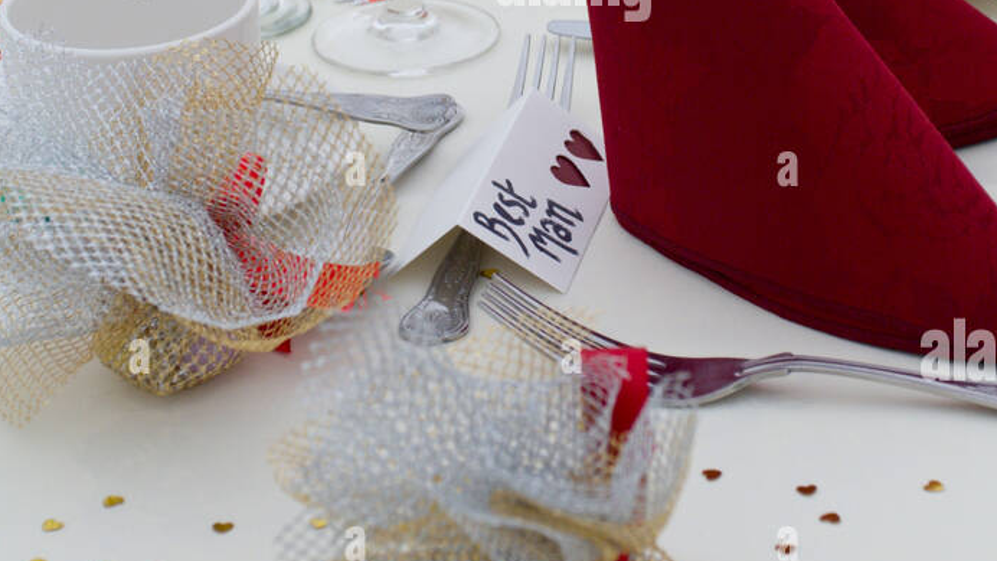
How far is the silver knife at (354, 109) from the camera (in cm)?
91.5
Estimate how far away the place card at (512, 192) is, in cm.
82.1
